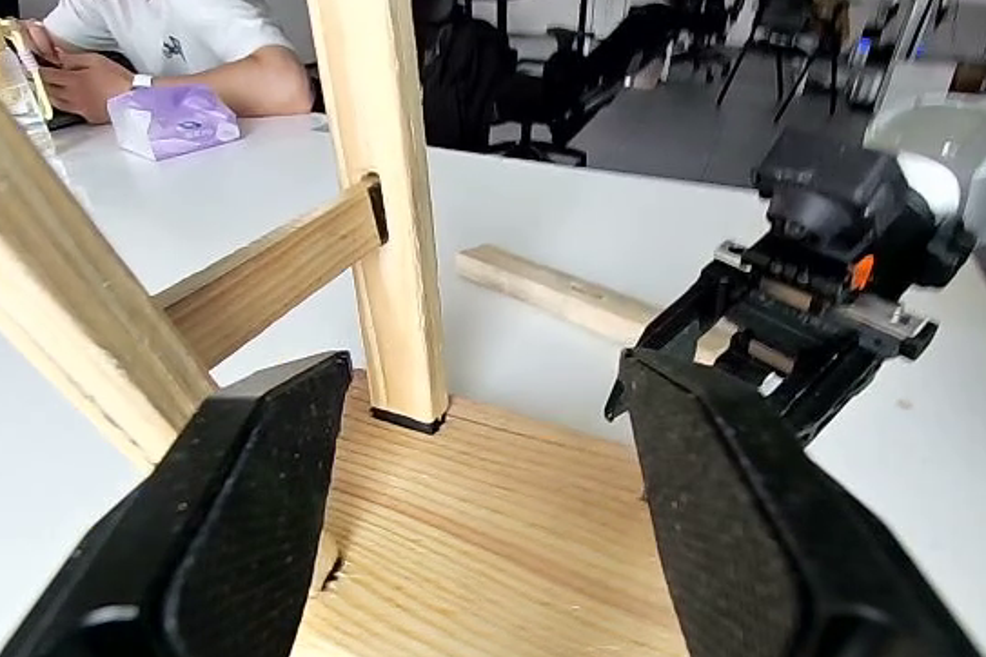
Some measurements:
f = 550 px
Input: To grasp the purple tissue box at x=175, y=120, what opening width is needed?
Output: About 8.0 cm
